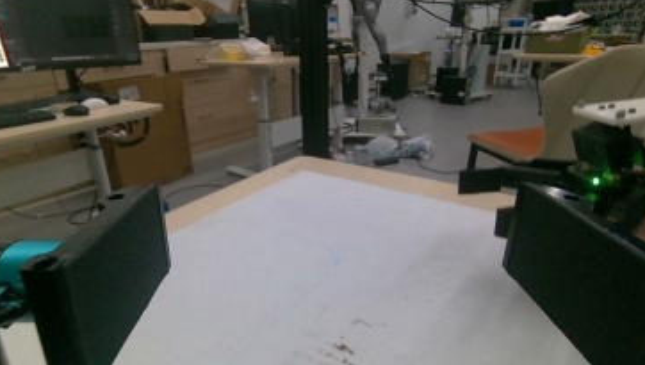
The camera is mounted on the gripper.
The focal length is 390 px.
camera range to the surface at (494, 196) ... 56.0 centimeters
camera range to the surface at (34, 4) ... 136.7 centimeters
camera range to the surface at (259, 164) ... 274.4 centimeters
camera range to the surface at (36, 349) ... 28.4 centimeters
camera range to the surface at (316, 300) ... 34.3 centimeters
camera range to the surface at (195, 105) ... 282.3 centimeters
